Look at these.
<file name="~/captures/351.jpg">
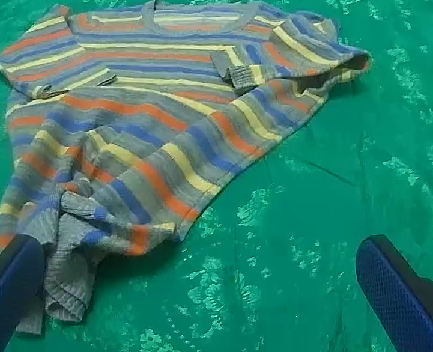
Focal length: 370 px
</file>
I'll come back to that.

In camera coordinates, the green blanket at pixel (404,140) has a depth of 345 millimeters.
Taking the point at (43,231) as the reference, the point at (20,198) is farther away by 47 millimeters.
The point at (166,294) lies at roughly 257 millimeters from the camera.
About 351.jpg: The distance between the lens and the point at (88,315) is 248 millimeters.
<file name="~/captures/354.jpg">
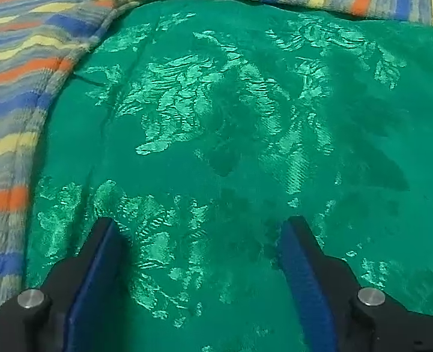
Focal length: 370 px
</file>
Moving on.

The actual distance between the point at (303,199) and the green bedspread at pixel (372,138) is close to 43 millimeters.
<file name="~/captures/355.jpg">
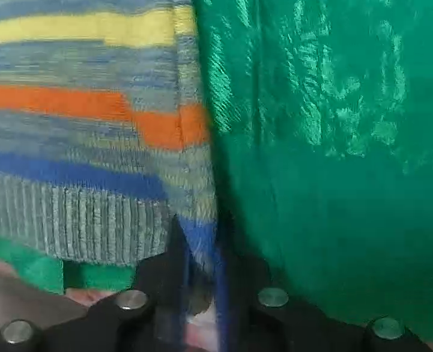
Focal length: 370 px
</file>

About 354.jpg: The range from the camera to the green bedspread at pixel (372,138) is 140 millimeters.
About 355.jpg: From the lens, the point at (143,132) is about 110 millimeters away.
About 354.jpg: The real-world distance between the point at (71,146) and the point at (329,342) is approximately 118 millimeters.
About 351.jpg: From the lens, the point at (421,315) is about 80 millimeters away.
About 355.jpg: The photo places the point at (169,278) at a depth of 91 millimeters.
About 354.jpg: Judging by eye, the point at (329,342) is 72 millimeters from the camera.
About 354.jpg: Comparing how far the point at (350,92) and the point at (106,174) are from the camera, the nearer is the point at (106,174).
